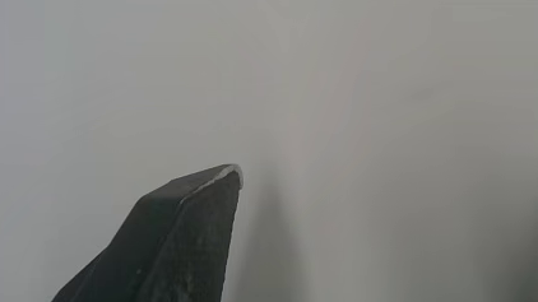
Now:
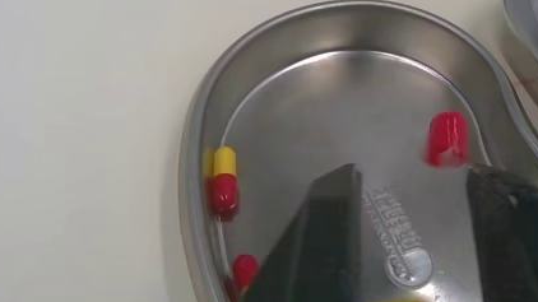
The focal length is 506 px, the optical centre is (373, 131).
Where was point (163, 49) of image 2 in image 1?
out of view
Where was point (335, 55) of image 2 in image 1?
out of view
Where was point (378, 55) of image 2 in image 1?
out of view
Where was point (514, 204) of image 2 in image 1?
on the gripper
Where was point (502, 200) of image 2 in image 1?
on the gripper
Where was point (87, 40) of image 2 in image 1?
out of view
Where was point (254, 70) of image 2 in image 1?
out of view
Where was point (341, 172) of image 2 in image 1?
on the gripper
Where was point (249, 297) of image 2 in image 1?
on the gripper
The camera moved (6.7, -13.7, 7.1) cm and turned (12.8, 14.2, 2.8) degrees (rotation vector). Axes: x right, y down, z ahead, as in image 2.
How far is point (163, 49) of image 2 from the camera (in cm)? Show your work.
Match in image 1: out of view, so can't triangulate
Estimated depth ≈ 19.6 cm
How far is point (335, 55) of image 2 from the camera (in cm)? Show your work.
Match in image 1: out of view, so can't triangulate
Estimated depth ≈ 20.1 cm
